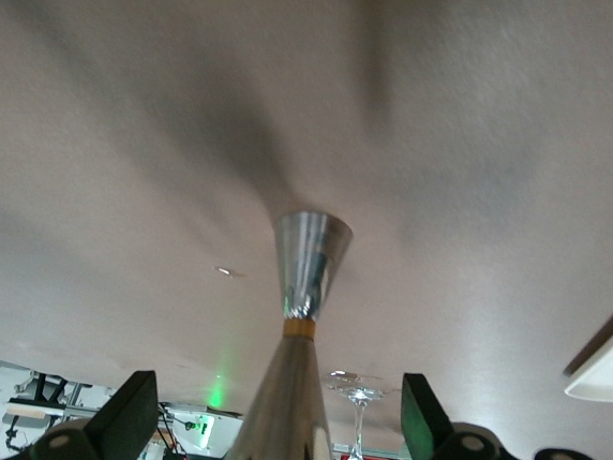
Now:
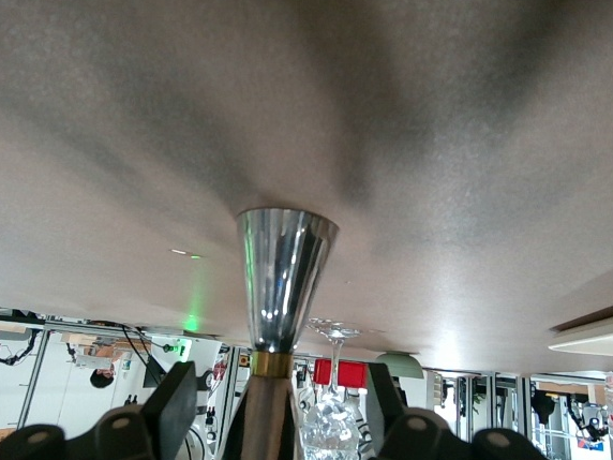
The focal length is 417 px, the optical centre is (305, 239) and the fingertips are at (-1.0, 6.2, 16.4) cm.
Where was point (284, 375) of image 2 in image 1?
[310, 337]
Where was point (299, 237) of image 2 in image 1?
[322, 233]
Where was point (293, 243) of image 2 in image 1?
[317, 238]
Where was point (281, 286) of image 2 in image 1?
[307, 266]
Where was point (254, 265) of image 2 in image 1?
[287, 255]
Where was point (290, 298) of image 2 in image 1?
[314, 276]
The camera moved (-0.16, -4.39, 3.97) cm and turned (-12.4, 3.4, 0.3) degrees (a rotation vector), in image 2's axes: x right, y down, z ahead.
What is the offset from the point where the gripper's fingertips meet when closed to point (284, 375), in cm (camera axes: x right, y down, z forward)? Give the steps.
Match in image 1: (310, 337)
Lens distortion: small
Without the rotation = (310, 337) rotated by (12.4, -3.4, -0.3) degrees = (286, 245)
Shift in y = 245 - 375 = -130 px
Pixels from centre = 245 - 239 = 6 px
Depth = (focal length * move down - pixels from centre * move ahead) / shift = (417 * (-4.39) - 6 * 3.97) / (-130) = (-1830.63 - 23.82) / (-130) = -1854.45 / (-130) = 14.3 cm
Right of the camera = (x - centre x) * depth / focal length = (284 - 305) * 14.3 / 417 = -0.7 cm
Down from the camera = (y - centre y) * depth / focal length = (375 - 239) * 14.3 / 417 = 4.7 cm
From the fingertips = (right, down, depth) - fingertips = (-0.7, 4.7, 14.3) - (-1.0, 6.2, 16.4) = (0.3, -1.5, -2.1) cm
If I closed now, would that point be between the fingertips? maybe
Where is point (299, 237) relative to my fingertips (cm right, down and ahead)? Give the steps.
Match in image 1: (322, 233)
Lens distortion: small
Without the rotation = (322, 233) rotated by (12.4, -3.4, -0.3) degrees = (297, 141)
Shift in y = 141 - 237 = -96 px
Pixels from centre = 141 - 239 = -98 px
Depth = (focal length * move down - pixels from centre * move ahead) / shift = (417 * (-4.39) - (-98) * 3.97) / (-96) = (-1830.63 - (-389.06)) / (-96) = -1441.57 / (-96) = 15.0 cm
Right of the camera = (x - centre x) * depth / focal length = (299 - 305) * 15.0 / 417 = -0.2 cm
Down from the camera = (y - centre y) * depth / focal length = (237 - 239) * 15.0 / 417 = -0.1 cm
From the fingertips = (right, down, depth) - fingertips = (-0.2, -0.1, 15.0) - (-1.0, 6.2, 16.4) = (0.8, -6.3, -1.4) cm
If I closed now, would that point be between the fingertips? no
